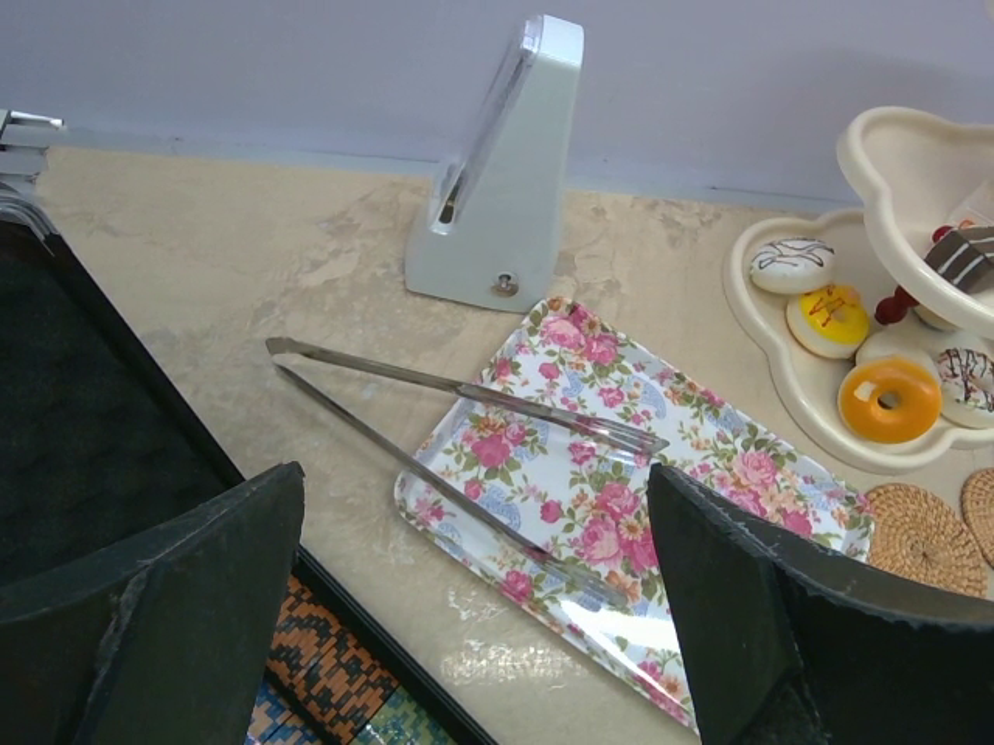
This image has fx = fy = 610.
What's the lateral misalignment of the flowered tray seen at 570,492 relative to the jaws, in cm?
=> Looks like 5.3 centimeters to the right.
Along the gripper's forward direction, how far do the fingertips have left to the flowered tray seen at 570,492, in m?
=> 0.136 meters from the fingertips.
